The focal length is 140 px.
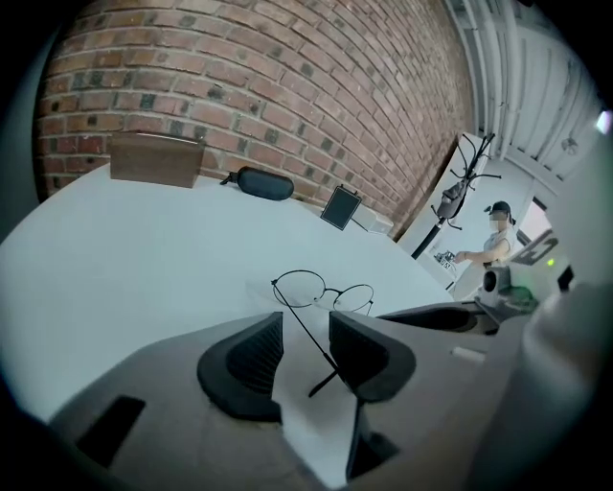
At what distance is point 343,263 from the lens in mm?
295

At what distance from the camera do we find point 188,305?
0.340 ft

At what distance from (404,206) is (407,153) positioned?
476mm

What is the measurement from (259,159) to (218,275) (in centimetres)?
38.6

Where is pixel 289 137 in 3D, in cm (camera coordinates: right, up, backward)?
(-5.4, 32.6, -39.1)

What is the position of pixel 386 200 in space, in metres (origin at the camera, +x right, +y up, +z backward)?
(0.515, 0.270, -0.852)

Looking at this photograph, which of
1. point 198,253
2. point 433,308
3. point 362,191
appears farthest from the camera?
point 362,191

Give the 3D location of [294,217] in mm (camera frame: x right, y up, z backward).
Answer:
(-33, 67, -378)

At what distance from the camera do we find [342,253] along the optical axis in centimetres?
32.9

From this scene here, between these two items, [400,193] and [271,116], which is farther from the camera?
[400,193]

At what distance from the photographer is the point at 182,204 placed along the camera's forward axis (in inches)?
8.06

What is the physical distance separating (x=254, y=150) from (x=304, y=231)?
29.1cm

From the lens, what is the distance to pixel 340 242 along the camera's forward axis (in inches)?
14.99

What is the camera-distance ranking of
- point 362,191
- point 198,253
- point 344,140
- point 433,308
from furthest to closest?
point 362,191 → point 344,140 → point 198,253 → point 433,308

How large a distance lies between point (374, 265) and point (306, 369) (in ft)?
1.042

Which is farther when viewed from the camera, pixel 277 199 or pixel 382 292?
pixel 277 199

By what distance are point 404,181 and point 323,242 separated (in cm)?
88.4

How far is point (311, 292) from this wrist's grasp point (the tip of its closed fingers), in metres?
0.082

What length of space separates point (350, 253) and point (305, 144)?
37.9cm

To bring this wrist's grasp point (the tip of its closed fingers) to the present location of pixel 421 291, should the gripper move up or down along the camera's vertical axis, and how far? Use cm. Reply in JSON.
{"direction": "down", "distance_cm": 10.2}

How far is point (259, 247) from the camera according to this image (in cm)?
21.5

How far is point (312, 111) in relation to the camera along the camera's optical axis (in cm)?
36.2

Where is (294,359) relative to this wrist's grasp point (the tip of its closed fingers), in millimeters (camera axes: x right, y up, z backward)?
(-19, -53, -1)

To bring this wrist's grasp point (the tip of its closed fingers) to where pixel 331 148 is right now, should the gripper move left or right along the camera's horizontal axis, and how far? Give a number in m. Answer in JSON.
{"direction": "right", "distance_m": 0.083}

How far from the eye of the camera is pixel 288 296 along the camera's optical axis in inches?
6.60

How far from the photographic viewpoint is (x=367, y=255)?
39.1 cm

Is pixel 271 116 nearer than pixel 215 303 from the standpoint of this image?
No
